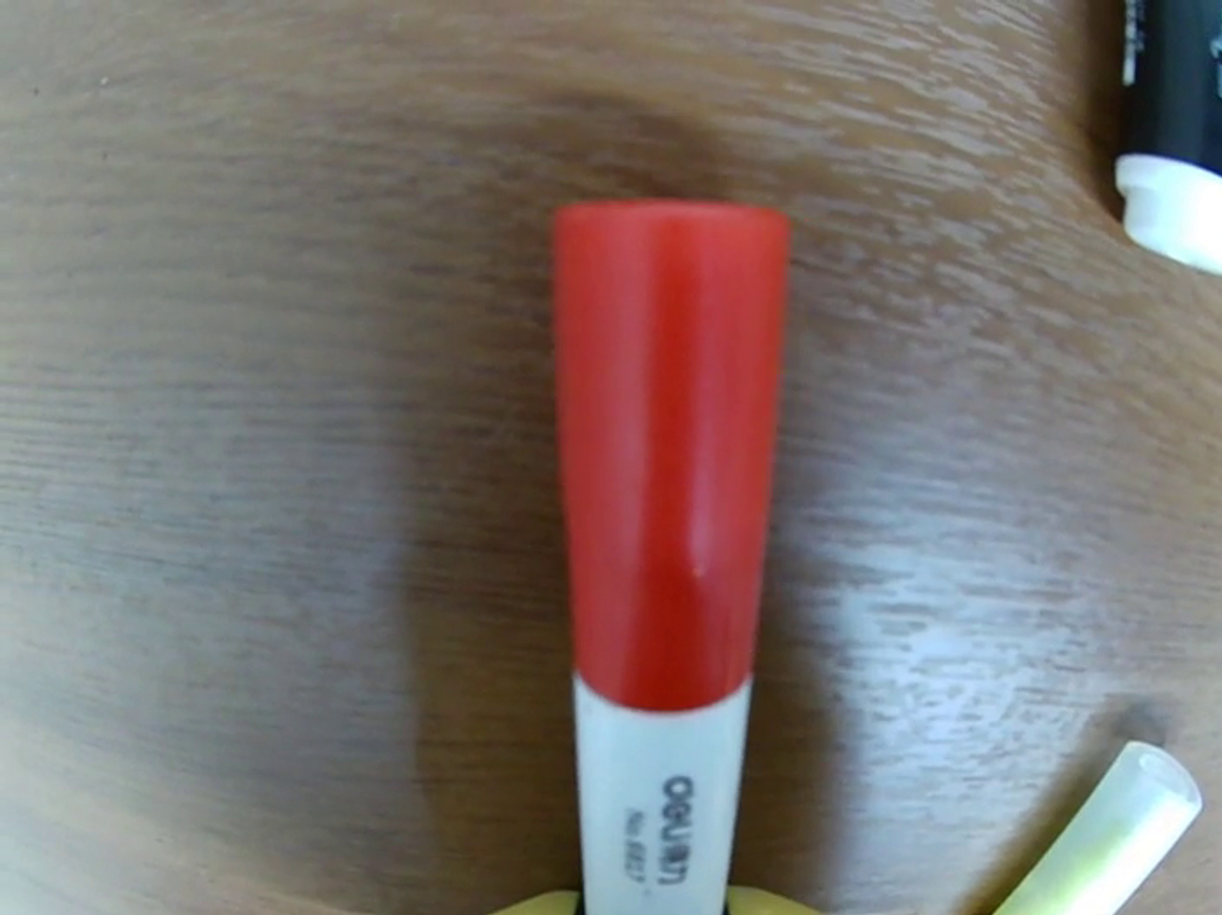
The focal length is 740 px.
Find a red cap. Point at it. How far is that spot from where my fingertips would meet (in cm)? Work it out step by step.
Where the fingertips would meet: at (678, 907), depth: about 9.0 cm
Red cap: at (666, 286), depth: about 4.4 cm
Forward = object depth - fingertip depth = 4.4 - 9.0 = -4.6 cm
Right of the fingertips: about -0.2 cm
Down from the fingertips: about -6.5 cm
Total distance = sqrt(forward^2 + right^2 + down^2) = sqrt((-4.6)^2 + (-0.2)^2 + (-6.5)^2) = 8.0 cm
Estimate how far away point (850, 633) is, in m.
0.07
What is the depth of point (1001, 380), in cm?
6.1
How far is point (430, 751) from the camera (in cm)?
7.5
